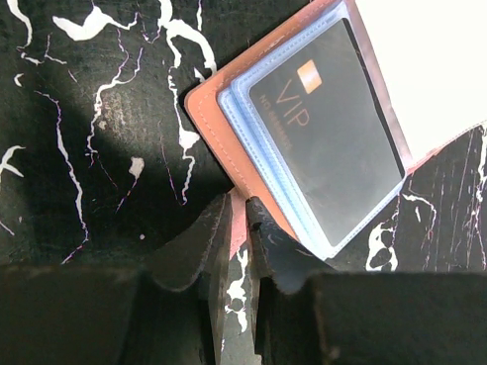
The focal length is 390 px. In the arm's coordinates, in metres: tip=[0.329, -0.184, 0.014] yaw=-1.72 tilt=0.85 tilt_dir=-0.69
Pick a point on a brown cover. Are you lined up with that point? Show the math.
Brown cover: at (201, 103)
Going straight down, the gripper lands at: (231, 203)
Gap right in the picture ≈ -0.013 m
Gap up in the picture ≈ 0.040 m
Picture right, in the arm's axes = (cos(yaw), sin(yaw)) = (cos(-1.72), sin(-1.72)) = (-0.149, -0.989)
Picture up, in the arm's axes = (-sin(yaw), cos(yaw)) = (0.989, -0.149)
Move = gap right × picture right + gap up × picture up = -0.013 × (-0.149, -0.989) + 0.040 × (0.989, -0.149) = (0.041, 0.007) m
Target = tip + move = (0.329, -0.184) + (0.041, 0.007) = (0.370, -0.177) m
Length of the move = √(0.041² + 0.007²) = 0.042 m
Lined up (within 0.02 m)? 0.042 ≥ 0.02, so no
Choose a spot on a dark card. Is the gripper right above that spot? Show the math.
Dark card: at (317, 107)
Going straight down, the gripper lands at: (231, 203)
Gap right in the picture ≈ 0.034 m
Gap up in the picture ≈ 0.037 m
Picture right, in the arm's axes = (cos(yaw), sin(yaw)) = (cos(-1.72), sin(-1.72)) = (-0.149, -0.989)
Picture up, in the arm's axes = (-sin(yaw), cos(yaw)) = (0.989, -0.149)
Move = gap right × picture right + gap up × picture up = 0.034 × (-0.149, -0.989) + 0.037 × (0.989, -0.149) = (0.032, -0.039) m
Target = tip + move = (0.329, -0.184) + (0.032, -0.039) = (0.361, -0.223) m
Length of the move = √(0.032² + (-0.039)²) = 0.050 m
Lined up (within 0.02 m)? 0.050 ≥ 0.02, so no
